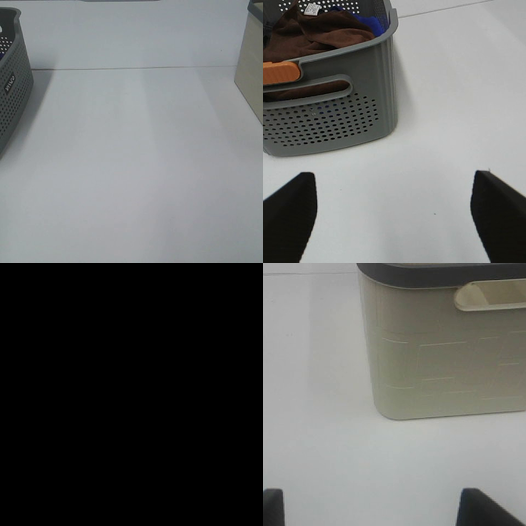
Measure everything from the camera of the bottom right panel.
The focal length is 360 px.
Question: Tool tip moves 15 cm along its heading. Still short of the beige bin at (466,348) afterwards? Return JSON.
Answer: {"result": true}

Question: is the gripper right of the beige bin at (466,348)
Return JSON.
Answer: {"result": false}

